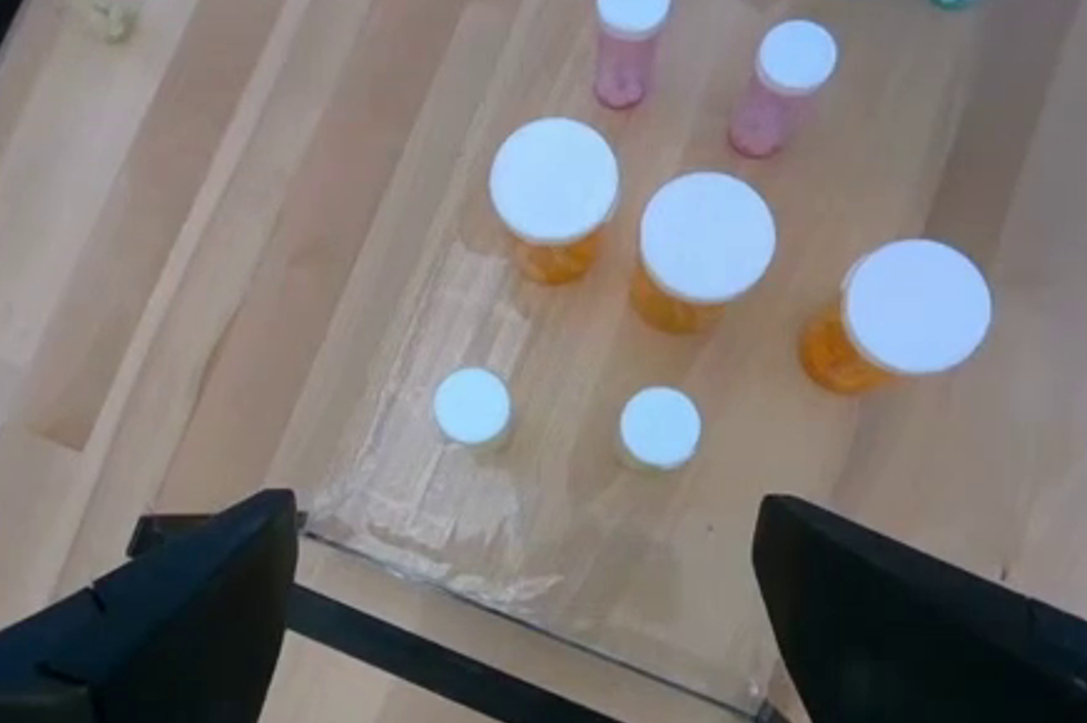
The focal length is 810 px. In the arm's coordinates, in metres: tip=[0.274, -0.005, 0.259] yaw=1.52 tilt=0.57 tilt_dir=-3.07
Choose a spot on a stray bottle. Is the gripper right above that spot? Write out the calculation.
Stray bottle: at (554, 168)
Going straight down, the gripper lands at: (526, 568)
Gap right in the image: about 0.013 m
Gap up in the image: about 0.138 m
Image right, in the arm's axes = (cos(yaw), sin(yaw)) = (cos(1.52), sin(1.52)) = (0.051, 0.999)
Image up, in the arm's axes = (-sin(yaw), cos(yaw)) = (-0.999, 0.051)
Move = gap right * image right + gap up * image up = 0.013 * (0.051, 0.999) + 0.138 * (-0.999, 0.051) = (-0.137, 0.020) m
Target = tip + move = (0.274, -0.005) + (-0.137, 0.020) = (0.137, 0.015) m
Length of the move = sqrt((-0.137)^2 + 0.020^2) = 0.138 m
Lined up (within 0.02 m)? 0.138 >= 0.02, so no
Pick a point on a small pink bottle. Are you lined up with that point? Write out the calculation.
Small pink bottle: at (799, 53)
Going straight down, the gripper lands at: (526, 568)
Gap right in the image: about 0.101 m
Gap up in the image: about 0.178 m
Image right, in the arm's axes = (cos(yaw), sin(yaw)) = (cos(1.52), sin(1.52)) = (0.051, 0.999)
Image up, in the arm's axes = (-sin(yaw), cos(yaw)) = (-0.999, 0.051)
Move = gap right * image right + gap up * image up = 0.101 * (0.051, 0.999) + 0.178 * (-0.999, 0.051) = (-0.173, 0.110) m
Target = tip + move = (0.274, -0.005) + (-0.173, 0.110) = (0.101, 0.105) m
Length of the move = sqrt((-0.173)^2 + 0.110^2) = 0.205 m
Lined up (within 0.02 m)? 0.205 >= 0.02, so no
